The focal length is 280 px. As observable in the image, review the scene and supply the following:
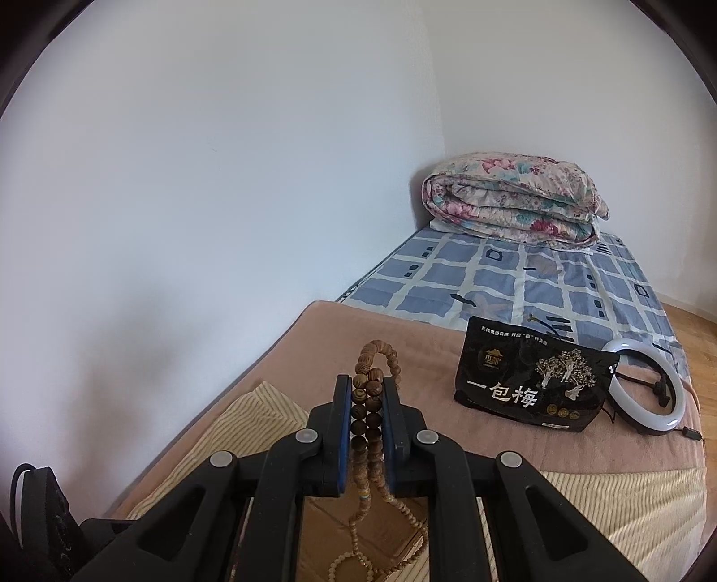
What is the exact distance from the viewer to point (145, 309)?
0.337m

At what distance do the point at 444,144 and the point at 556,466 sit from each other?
148.3cm

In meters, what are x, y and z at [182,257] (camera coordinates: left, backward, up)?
(0.290, -0.376, 0.088)

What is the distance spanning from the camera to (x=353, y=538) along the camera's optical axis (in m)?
0.243

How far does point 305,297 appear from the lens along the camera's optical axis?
0.657 metres

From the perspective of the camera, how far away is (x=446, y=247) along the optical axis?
0.938 metres

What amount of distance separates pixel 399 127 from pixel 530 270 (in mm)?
676

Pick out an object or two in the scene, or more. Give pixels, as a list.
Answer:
- long brown bead necklace (374, 358)

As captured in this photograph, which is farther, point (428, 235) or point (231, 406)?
point (428, 235)

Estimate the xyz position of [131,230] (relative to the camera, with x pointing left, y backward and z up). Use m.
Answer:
(0.336, -0.288, 0.119)

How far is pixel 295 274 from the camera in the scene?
61.5cm

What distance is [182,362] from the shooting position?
1.349 ft

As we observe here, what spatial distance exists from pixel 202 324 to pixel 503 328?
0.486 m

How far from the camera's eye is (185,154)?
324mm

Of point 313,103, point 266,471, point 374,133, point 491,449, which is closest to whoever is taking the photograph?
point 266,471

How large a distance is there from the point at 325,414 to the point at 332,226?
2.102 feet

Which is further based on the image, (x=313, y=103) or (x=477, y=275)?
(x=477, y=275)

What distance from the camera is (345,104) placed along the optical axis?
590 millimetres
